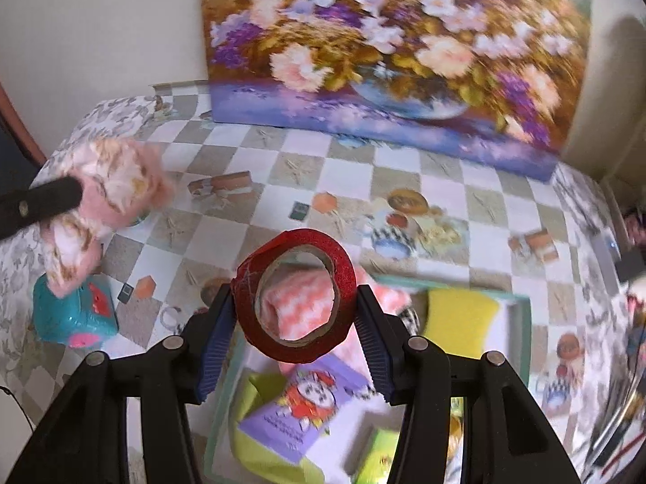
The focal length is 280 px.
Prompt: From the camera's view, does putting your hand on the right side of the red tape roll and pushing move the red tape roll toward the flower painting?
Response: no

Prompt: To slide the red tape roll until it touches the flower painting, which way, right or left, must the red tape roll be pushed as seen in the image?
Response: right

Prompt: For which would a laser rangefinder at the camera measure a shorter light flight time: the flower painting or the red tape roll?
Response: the red tape roll

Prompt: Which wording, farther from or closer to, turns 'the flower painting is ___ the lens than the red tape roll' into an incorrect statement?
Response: closer to

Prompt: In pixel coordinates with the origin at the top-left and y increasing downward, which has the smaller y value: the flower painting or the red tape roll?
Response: the flower painting

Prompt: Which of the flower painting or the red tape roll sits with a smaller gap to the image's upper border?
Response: the flower painting

